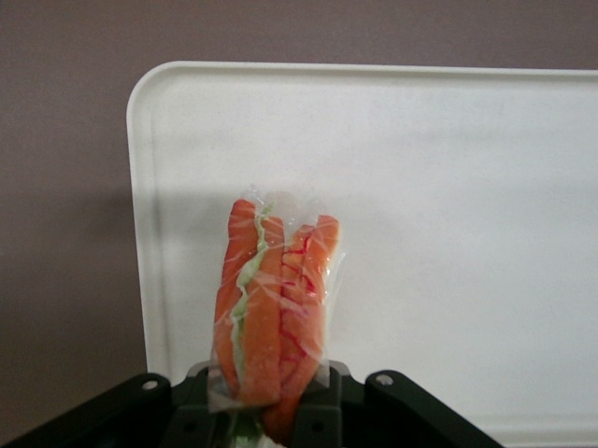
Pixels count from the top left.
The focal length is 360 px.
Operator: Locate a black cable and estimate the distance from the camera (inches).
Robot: I can't spot any black cable.
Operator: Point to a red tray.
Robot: I don't see any red tray in this image.
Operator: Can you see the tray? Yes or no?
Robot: Yes.
